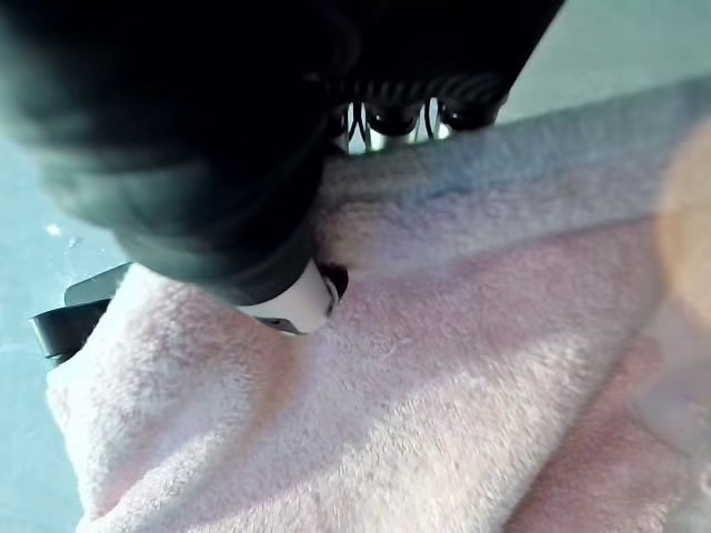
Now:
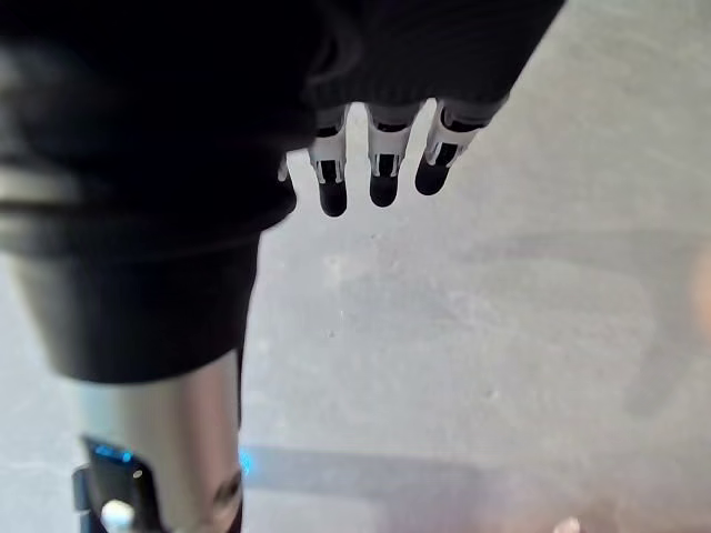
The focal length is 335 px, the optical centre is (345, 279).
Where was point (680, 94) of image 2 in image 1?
out of view
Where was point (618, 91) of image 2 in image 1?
out of view
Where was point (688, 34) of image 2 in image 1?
out of view
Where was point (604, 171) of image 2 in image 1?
out of view
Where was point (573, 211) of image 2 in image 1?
out of view
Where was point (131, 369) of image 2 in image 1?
on the gripper
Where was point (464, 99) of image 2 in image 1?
on the gripper
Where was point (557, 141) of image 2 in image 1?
out of view
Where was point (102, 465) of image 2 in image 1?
on the gripper
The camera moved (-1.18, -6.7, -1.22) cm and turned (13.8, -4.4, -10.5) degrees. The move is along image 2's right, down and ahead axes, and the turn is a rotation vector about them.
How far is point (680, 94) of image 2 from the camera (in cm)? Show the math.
Same point in image 1: out of view, so can't triangulate
Estimated depth ≈ 25.0 cm
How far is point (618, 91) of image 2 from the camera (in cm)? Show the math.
Same point in image 1: out of view, so can't triangulate
Estimated depth ≈ 25.6 cm
